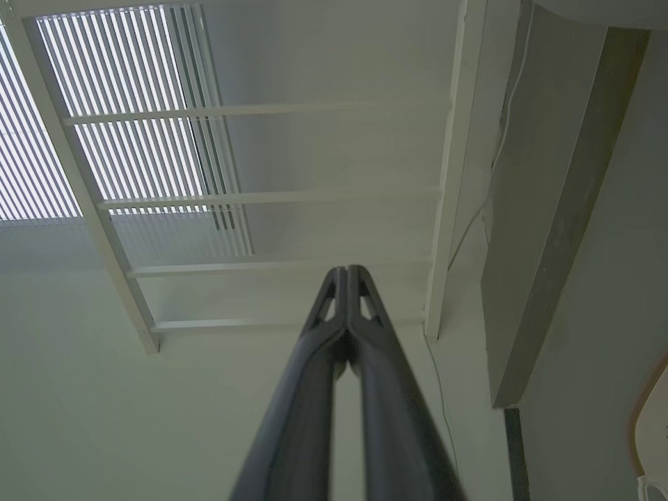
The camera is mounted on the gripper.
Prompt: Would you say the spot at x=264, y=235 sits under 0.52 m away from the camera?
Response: no

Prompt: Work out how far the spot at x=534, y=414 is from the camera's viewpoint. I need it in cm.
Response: Roughly 79.1 cm.

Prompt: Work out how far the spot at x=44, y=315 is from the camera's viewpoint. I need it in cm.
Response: Maybe 105.5 cm.

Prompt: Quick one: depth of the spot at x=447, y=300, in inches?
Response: Approximately 41.0 in.

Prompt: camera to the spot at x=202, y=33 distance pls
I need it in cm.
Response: Roughly 68.0 cm.

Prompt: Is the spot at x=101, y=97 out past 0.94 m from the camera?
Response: no

